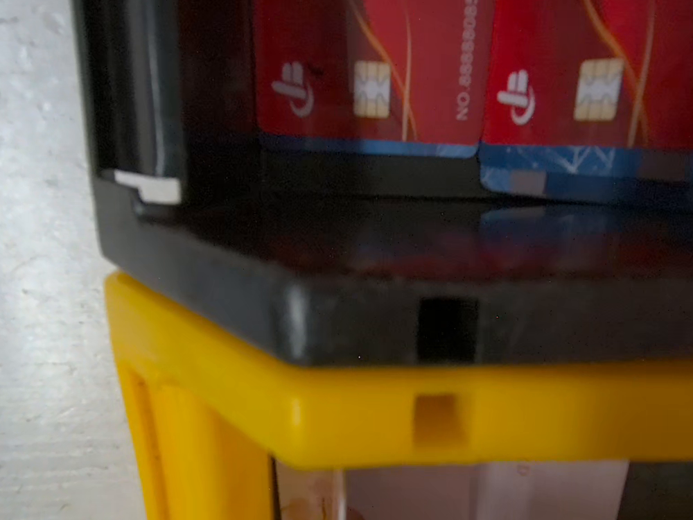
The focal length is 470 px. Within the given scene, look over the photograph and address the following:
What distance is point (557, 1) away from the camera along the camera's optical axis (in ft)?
0.335

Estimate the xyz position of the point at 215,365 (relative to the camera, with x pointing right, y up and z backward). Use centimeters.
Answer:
(-1.7, -1.3, -6.2)

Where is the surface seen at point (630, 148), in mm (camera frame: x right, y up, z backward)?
(60, 22, -95)

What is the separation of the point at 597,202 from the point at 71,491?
16.4cm

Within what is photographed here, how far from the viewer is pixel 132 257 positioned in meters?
0.081

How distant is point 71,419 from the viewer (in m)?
0.138

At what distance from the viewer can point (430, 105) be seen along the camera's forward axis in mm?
114

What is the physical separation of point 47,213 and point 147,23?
0.070m

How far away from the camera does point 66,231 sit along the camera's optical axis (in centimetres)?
12.8

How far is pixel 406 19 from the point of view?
0.112 m

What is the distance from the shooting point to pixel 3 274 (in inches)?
5.12

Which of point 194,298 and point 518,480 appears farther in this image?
point 518,480

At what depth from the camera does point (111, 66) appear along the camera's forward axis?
0.086m

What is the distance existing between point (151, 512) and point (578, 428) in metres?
0.096

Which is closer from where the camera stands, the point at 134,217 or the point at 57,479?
the point at 134,217

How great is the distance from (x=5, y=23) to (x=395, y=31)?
0.087 metres

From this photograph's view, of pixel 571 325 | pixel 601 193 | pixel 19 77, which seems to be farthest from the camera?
pixel 19 77

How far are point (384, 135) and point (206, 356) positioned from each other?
0.071m

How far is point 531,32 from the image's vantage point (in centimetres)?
10.6

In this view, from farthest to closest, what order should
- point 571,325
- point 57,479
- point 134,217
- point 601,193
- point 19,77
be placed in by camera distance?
point 57,479 → point 19,77 → point 601,193 → point 134,217 → point 571,325

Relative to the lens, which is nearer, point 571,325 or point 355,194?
point 571,325

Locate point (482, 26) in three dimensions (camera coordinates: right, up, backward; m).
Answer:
(0.032, 0.050, -0.111)

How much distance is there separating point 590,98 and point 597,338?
69 millimetres
